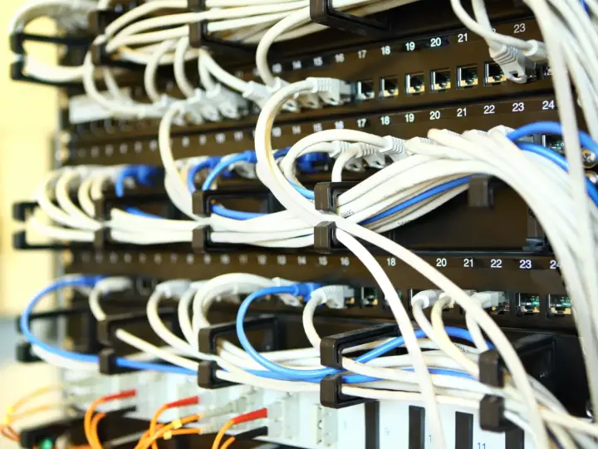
**Question:** Can you see whether the patch panel @ (305, 127) or the cable strain relief boot @ (512, 63) is farther from the camera? Answer in JSON.
**Answer:** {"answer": "patch panel"}

**Question:** Calculate the distance from the blue ethernet cable @ (322, 371) to the black plastic cable bracket @ (496, 376). I need it in inches. No need to be exact. Answer in JSON.
**Answer:** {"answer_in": 5}

